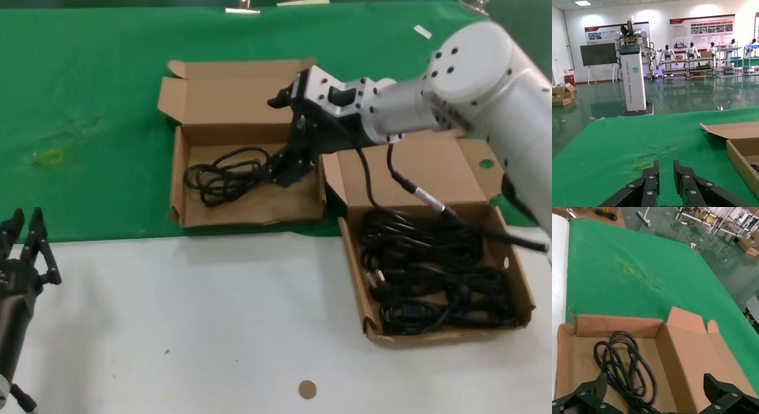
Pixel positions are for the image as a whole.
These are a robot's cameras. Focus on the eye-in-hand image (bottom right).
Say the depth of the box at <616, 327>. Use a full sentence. The estimated depth of the box at <616, 327> from the camera is 33 cm.
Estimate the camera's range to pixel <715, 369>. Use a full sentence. Pixel <715, 369> sits 40 cm from the camera.
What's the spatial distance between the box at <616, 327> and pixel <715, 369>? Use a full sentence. The vector from the box at <616, 327> to pixel <715, 369> has a length of 25 cm.
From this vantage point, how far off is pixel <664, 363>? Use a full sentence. The range from the camera to pixel <664, 363> is 35 cm.
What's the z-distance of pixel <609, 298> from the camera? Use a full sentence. The distance from the camera to pixel <609, 298> is 42 cm.
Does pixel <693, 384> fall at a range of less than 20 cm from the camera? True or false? False
